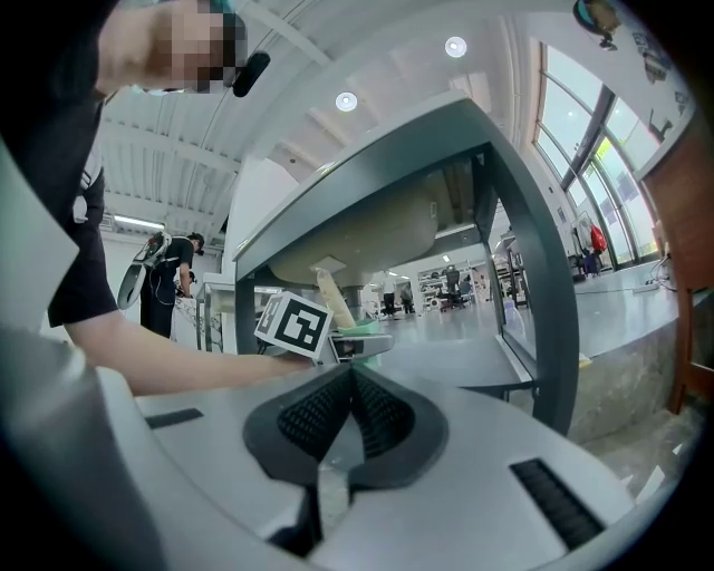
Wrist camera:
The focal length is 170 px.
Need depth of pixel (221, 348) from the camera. approx. 138 cm
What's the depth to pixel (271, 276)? approx. 55 cm
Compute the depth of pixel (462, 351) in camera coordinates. approx. 32 cm
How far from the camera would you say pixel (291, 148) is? approx. 490 cm
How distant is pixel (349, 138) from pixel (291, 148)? approx. 211 cm
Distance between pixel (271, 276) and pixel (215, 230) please approx. 403 cm
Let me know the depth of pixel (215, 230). approx. 310 cm
